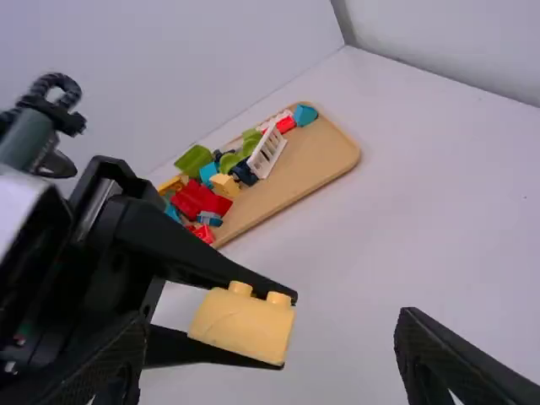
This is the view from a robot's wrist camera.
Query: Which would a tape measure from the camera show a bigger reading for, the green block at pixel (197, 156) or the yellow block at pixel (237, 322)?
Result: the green block
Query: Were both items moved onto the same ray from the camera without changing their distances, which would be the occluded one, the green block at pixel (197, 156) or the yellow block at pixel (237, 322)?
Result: the green block
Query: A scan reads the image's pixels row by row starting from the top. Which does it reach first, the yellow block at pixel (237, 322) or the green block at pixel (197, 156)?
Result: the green block
